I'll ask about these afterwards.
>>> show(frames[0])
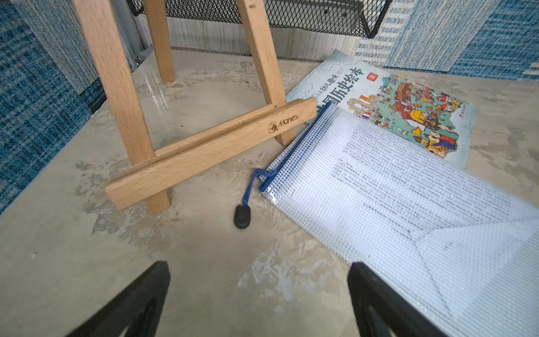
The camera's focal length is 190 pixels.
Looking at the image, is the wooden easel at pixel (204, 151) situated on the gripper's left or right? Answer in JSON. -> {"answer": "left"}
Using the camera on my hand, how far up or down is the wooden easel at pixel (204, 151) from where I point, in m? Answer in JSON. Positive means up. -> {"up_m": 0.031}
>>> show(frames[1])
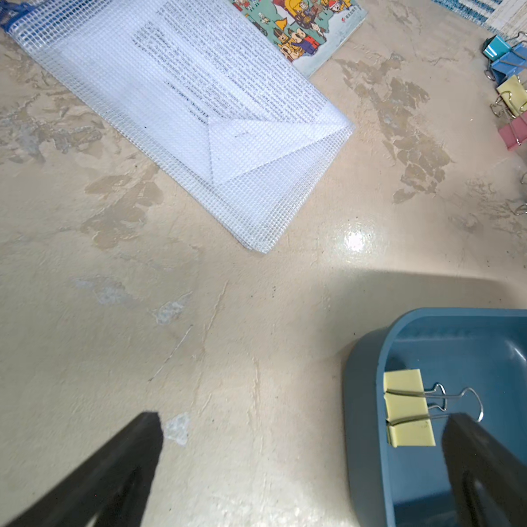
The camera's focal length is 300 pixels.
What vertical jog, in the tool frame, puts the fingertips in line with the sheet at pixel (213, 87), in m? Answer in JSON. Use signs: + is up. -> {"up_m": 0.095}
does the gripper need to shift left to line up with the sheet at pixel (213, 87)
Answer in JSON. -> {"answer": true}
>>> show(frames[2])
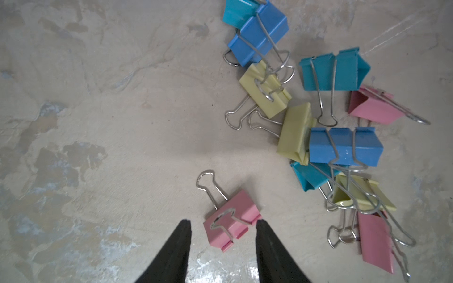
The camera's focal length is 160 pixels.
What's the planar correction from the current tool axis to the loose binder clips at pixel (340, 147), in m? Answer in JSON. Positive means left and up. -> {"left_m": -0.100, "up_m": 0.021}
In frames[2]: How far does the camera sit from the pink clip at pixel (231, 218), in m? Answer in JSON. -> {"answer_m": 0.150}
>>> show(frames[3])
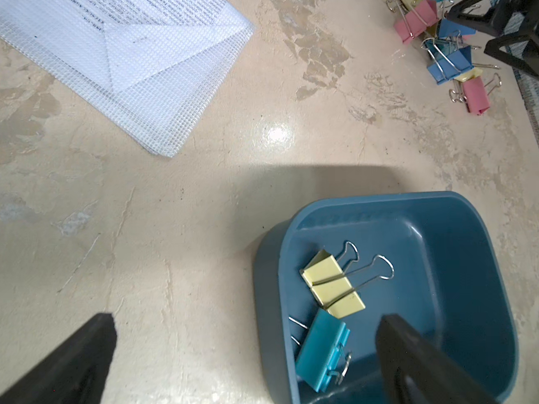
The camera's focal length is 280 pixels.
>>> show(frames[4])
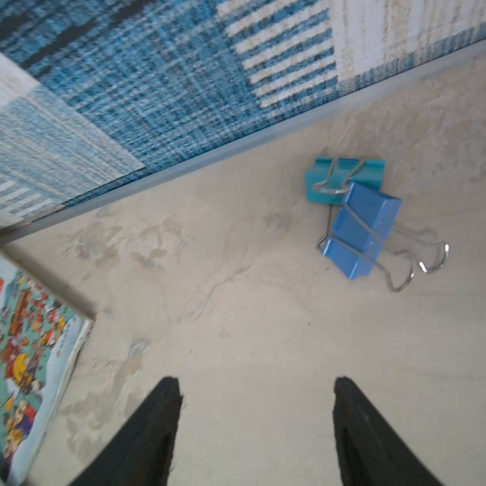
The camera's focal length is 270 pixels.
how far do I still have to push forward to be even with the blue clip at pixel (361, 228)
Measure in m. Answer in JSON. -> {"answer_m": 0.091}
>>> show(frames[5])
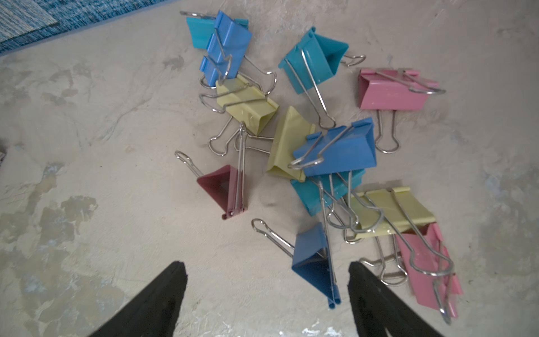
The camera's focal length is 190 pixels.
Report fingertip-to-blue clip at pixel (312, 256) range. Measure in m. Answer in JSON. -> {"answer_m": 0.036}
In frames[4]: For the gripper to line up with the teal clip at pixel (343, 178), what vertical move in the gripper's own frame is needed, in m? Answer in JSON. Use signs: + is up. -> {"up_m": 0.039}
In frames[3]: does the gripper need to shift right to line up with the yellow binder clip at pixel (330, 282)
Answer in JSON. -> {"answer": true}
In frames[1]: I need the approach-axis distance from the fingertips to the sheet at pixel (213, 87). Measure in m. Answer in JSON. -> {"answer_m": 0.224}
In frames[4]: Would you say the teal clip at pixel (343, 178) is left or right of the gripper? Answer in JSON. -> {"answer": "right"}
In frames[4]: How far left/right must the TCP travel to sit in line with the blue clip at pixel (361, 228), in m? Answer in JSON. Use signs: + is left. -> {"left_m": -0.063}
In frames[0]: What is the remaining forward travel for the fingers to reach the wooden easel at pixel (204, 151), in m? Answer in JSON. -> {"answer_m": 0.070}
